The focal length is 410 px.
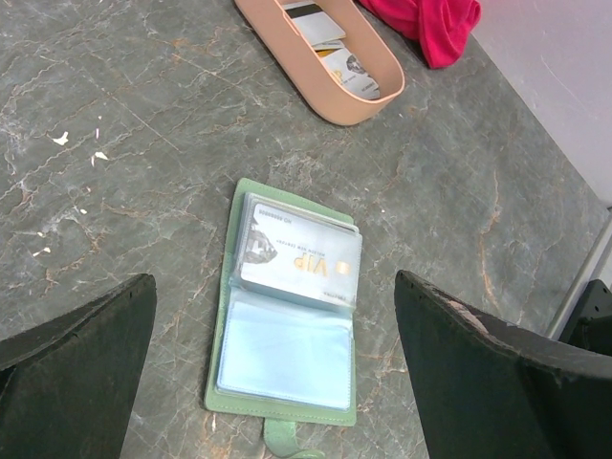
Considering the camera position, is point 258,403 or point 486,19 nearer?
point 258,403

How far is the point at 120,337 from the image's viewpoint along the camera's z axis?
11.1 cm

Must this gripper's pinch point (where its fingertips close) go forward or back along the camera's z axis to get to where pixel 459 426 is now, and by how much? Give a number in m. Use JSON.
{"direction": "back", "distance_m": 0.050}

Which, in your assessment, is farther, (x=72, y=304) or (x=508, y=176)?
(x=508, y=176)

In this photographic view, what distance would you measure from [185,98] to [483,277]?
32.0 centimetres

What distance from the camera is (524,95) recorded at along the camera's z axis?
2.134 feet

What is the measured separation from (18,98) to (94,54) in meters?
0.067

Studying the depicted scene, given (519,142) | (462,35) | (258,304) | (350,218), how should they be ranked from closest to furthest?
(258,304), (350,218), (462,35), (519,142)

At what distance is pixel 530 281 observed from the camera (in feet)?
1.475

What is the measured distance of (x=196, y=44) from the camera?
0.346 metres

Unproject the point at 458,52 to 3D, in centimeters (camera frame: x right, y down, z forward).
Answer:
(18.7, -21.8, 52.0)

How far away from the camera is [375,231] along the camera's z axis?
0.363m

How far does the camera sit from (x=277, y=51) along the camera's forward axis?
37.0 centimetres

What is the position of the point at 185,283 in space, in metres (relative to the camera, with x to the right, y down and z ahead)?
(-0.077, 0.034, 0.259)

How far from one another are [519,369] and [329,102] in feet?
1.052

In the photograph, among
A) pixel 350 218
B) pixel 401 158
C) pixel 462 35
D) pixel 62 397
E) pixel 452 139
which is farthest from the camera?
pixel 462 35

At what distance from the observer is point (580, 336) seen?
1.413 ft

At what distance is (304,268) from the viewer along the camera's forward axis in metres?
0.289

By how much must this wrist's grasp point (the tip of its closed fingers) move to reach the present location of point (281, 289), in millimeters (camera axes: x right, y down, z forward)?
(-5, 21, 129)

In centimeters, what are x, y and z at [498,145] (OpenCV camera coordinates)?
(24.1, -10.5, 53.4)

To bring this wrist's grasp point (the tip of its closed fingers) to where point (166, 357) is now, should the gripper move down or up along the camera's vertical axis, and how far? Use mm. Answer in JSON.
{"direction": "down", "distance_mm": 56}

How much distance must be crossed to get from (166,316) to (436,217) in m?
0.277

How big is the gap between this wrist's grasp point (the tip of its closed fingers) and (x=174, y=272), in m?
0.132

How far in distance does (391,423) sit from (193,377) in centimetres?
14.7

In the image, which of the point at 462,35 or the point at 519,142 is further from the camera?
the point at 519,142

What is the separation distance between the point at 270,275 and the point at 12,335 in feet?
0.486

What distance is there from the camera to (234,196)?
0.976 ft
